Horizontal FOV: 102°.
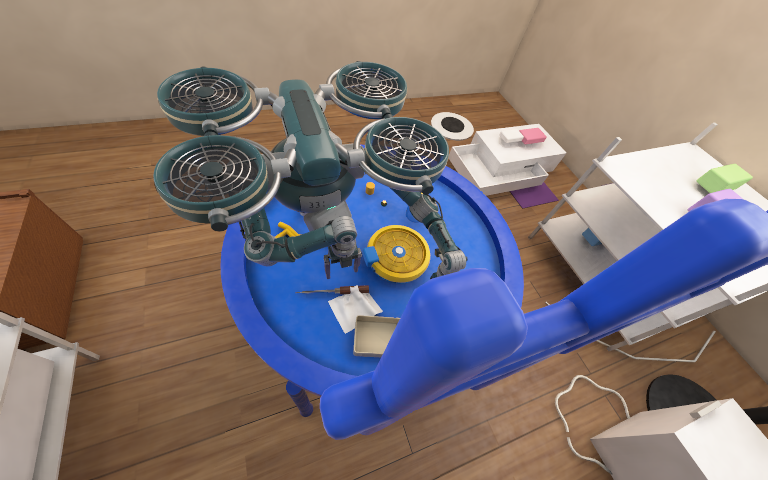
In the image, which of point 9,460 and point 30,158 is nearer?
point 9,460

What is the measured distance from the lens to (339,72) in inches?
40.64

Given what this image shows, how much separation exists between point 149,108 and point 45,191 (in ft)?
3.146

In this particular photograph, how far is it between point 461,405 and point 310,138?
5.247ft

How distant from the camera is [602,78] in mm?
2596

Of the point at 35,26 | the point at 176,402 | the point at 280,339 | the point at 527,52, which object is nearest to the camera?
the point at 280,339

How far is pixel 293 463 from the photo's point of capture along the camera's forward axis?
147.8 centimetres

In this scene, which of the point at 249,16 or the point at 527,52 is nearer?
the point at 249,16

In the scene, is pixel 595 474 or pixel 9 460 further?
pixel 595 474

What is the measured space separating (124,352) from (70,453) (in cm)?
43.9

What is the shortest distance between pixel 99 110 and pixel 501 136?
328.4 cm

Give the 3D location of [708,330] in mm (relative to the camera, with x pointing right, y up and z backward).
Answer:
(2286, -637, -2213)

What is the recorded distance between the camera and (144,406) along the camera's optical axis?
152.5 centimetres

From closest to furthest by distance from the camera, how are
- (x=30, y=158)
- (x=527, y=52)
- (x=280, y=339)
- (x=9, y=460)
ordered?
1. (x=280, y=339)
2. (x=9, y=460)
3. (x=30, y=158)
4. (x=527, y=52)

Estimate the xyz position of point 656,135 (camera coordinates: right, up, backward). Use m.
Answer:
(2.016, 0.773, -2.324)

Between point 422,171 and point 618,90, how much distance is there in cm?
264.2

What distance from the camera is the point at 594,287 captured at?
0.388 m

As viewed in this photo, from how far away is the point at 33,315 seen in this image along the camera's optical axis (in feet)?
4.844

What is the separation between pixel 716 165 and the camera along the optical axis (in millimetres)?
1970

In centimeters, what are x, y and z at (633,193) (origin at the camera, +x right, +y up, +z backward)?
(134.9, 25.1, -169.8)

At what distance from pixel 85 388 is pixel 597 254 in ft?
10.185

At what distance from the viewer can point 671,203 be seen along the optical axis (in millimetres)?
1694

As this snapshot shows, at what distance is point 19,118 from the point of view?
235.0 centimetres
